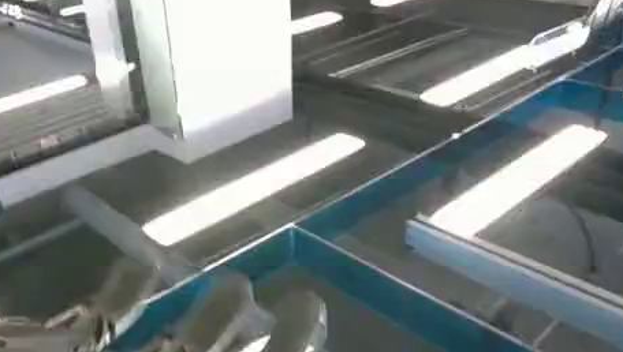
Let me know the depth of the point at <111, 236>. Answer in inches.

118.2 inches, roughly.

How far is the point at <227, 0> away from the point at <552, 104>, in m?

It's about 2.064 metres.

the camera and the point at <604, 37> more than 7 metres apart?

No.

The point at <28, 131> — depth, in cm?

I'd estimate 332.3 centimetres.

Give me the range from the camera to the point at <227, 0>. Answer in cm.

It's 341.6 centimetres away.

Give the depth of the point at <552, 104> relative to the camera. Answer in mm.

3845 millimetres.

